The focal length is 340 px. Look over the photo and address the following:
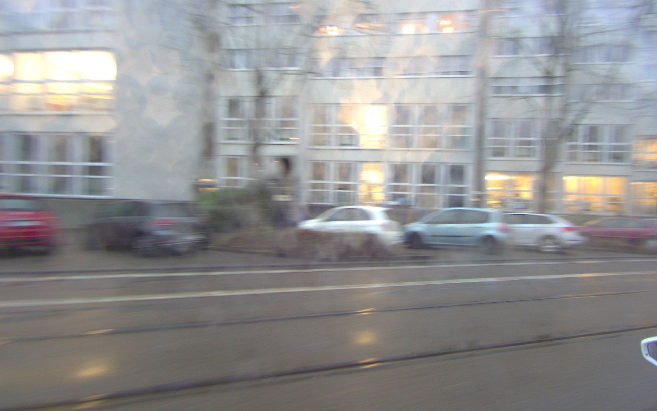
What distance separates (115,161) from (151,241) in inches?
373

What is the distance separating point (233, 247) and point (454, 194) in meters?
16.3

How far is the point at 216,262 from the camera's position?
25.7 feet

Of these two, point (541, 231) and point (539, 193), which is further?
point (539, 193)

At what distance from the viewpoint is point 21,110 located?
15897mm

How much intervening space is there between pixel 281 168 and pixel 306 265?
79.3 ft

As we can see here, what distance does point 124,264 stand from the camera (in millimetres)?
7095

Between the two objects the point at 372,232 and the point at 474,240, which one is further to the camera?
the point at 474,240

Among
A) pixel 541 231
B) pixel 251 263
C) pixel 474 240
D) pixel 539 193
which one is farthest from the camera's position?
pixel 539 193

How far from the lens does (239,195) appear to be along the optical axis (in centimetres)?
1568

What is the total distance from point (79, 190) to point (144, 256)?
10.7 m

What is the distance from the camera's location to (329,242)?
939 centimetres

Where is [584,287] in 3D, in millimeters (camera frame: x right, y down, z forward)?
(4833, 1452, 6417)

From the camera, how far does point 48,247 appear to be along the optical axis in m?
8.64

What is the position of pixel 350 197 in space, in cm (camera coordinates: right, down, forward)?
(135, -71, 2283)

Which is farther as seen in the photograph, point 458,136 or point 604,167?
point 604,167

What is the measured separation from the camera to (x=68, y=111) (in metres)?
15.6

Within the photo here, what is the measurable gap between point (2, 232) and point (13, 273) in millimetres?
955

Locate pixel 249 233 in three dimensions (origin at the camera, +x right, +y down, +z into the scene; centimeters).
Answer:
(-261, 77, 1079)

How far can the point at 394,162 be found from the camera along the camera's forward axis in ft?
87.7

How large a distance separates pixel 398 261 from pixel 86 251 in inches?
320

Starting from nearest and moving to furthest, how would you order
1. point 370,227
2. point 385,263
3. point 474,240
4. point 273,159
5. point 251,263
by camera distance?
1. point 251,263
2. point 385,263
3. point 370,227
4. point 474,240
5. point 273,159

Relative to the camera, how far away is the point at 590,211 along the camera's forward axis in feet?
84.8
